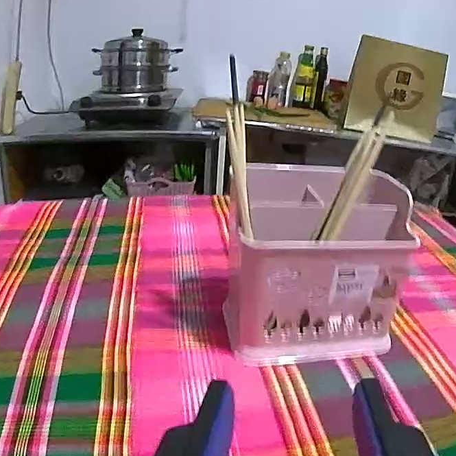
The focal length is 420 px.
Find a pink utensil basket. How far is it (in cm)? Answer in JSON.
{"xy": [302, 298], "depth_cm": 32.7}
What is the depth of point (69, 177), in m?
1.255
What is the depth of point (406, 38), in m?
1.475
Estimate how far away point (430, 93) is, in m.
1.182
